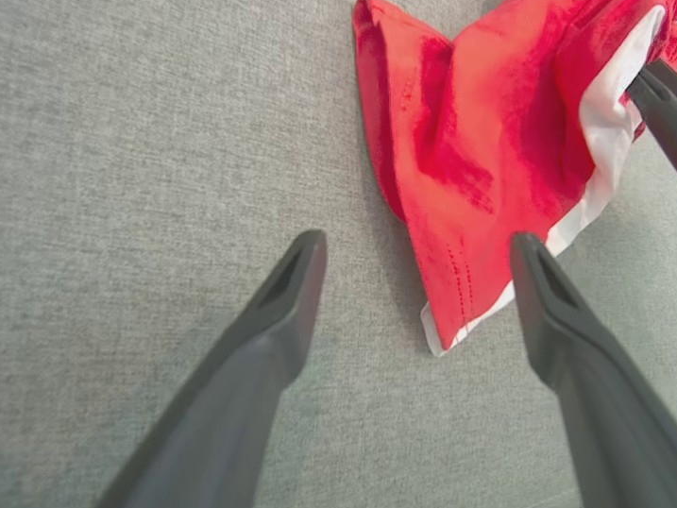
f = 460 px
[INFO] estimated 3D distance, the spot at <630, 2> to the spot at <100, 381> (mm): 253
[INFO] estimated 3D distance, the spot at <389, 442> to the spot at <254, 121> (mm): 116
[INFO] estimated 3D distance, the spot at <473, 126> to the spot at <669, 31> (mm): 116
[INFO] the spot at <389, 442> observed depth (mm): 161
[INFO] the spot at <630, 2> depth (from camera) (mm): 190
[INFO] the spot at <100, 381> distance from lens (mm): 121
